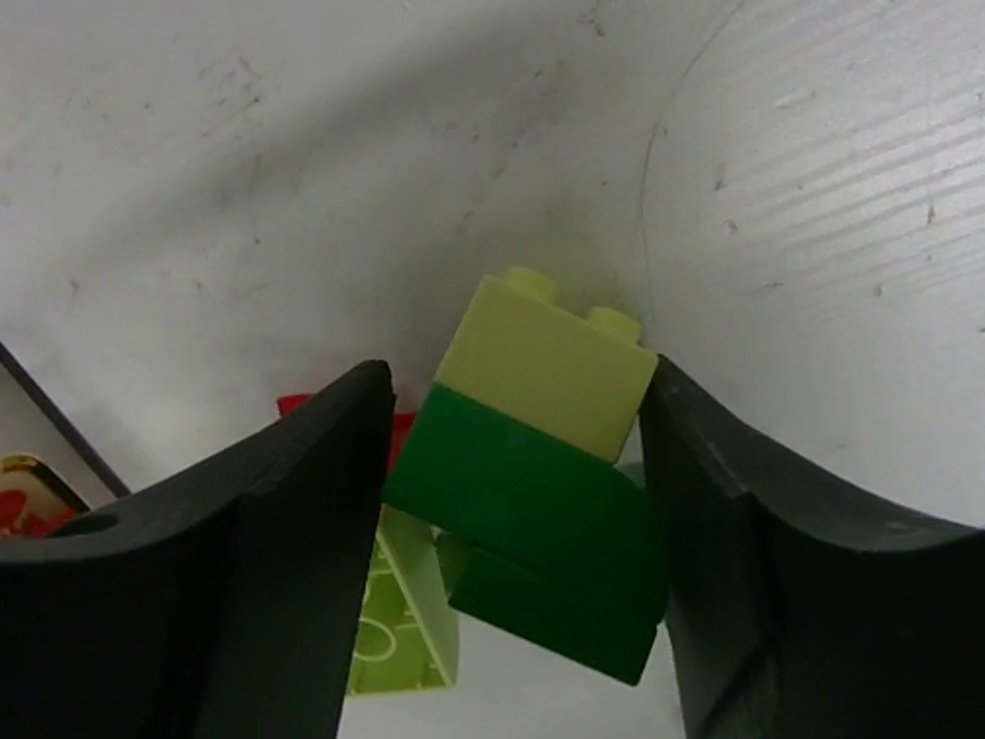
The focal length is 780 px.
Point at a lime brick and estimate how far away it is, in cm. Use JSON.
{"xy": [567, 374], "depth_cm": 12.8}
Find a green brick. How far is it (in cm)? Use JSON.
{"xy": [480, 474], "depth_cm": 12.4}
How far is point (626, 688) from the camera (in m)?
0.199
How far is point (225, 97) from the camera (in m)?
0.143
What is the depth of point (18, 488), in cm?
14.7
